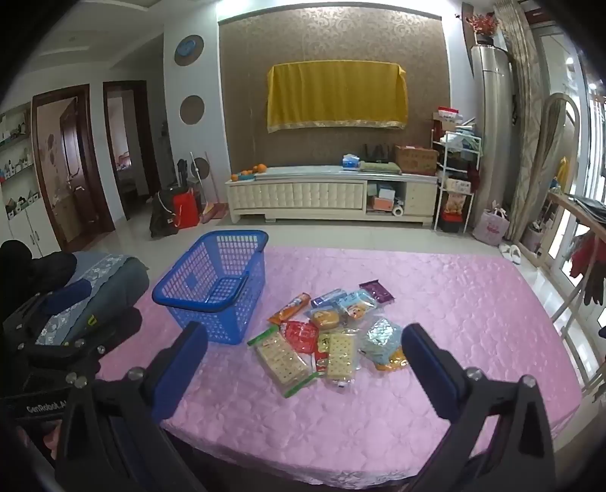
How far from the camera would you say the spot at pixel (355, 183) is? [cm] 163.2 cm
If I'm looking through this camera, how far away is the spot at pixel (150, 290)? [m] 0.554 m
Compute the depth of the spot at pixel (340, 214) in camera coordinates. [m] 1.781 m
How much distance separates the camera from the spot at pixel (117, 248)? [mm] 1782 mm
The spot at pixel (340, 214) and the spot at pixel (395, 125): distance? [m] 0.891 m
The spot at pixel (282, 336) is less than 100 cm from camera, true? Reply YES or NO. YES
